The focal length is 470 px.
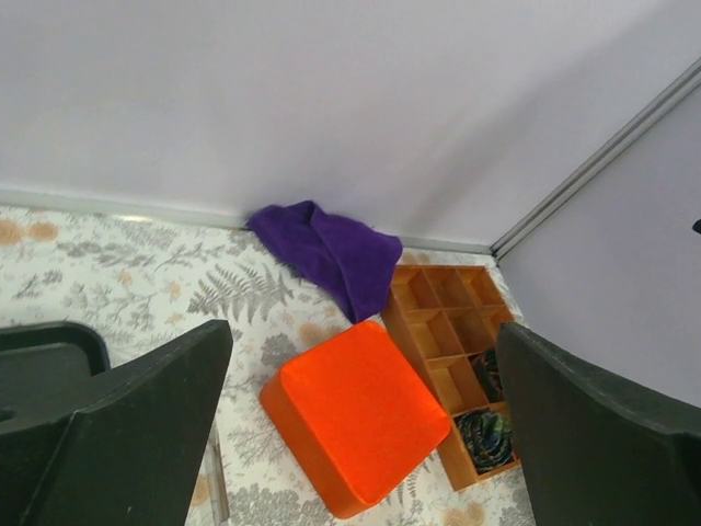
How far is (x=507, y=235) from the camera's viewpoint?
106.1 centimetres

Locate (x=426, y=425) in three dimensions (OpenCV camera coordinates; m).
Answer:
(0.097, 0.206, 0.590)

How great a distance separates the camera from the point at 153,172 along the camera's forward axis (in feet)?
2.07

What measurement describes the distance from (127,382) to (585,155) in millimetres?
975

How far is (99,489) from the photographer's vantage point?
7.9 cm

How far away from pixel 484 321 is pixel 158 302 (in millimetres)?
564

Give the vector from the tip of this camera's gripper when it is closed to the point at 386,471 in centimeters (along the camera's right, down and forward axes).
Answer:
(3.6, 21.4, 37.5)

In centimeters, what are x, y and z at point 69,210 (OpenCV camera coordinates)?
(-35.2, -6.5, 60.3)

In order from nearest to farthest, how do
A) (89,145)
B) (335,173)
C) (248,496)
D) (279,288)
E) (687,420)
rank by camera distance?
(687,420) → (248,496) → (89,145) → (279,288) → (335,173)

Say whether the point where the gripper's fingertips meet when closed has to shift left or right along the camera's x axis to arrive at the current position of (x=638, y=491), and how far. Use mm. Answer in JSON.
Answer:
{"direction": "right", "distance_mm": 40}

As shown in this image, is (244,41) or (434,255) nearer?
(244,41)

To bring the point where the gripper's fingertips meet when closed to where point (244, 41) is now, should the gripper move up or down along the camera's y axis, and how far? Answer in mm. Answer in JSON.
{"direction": "up", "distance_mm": 263}

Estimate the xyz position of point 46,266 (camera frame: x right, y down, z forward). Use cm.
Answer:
(-34.4, 0.4, 54.5)

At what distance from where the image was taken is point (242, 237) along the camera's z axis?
0.72 meters

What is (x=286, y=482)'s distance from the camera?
527 mm

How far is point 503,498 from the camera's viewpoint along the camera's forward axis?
660 millimetres

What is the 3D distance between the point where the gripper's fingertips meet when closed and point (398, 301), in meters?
0.59

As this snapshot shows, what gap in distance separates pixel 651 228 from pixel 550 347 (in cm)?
87.3

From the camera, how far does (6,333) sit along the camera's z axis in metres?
0.46

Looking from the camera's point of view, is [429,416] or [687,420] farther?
[429,416]

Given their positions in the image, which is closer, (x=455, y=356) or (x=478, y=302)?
(x=455, y=356)

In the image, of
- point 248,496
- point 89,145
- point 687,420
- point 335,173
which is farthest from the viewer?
point 335,173

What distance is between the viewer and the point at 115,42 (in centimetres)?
48.3

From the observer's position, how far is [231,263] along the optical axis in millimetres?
676

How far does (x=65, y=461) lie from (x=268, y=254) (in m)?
0.66

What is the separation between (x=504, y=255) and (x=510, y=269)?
0.116 ft

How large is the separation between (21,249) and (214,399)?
528 mm
